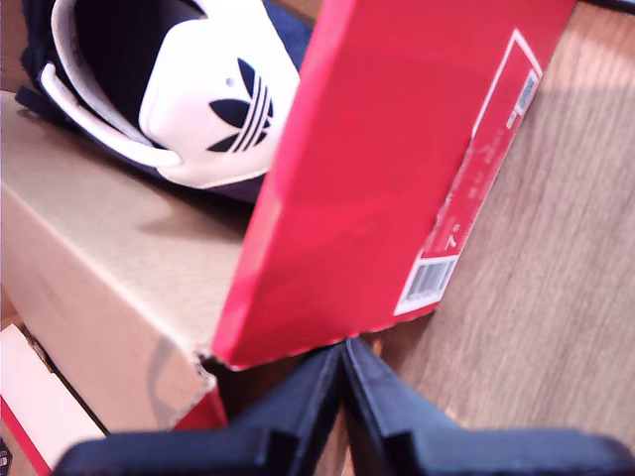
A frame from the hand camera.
Q1. Point x=590, y=262 — depth?
A1. 0.149m

Q2. Give me the range from the camera to point x=309, y=148.
A2. 0.074m

Q3. Does point x=452, y=406 appear closer to the camera than the box at pixel x=317, y=198 in this picture?
A3. no

Q4. From the camera's point of view, is point x=446, y=367 more than 0.39m away?
A4. no

Q5. Has point x=572, y=120 got more than 0.3m of space between it and the camera?
A5. no

Q6. How far off is point x=430, y=290 from whoever took this picture?
A6. 0.155m

Q7. How far is point x=358, y=109 from where the picture was taken?
A7. 0.079m

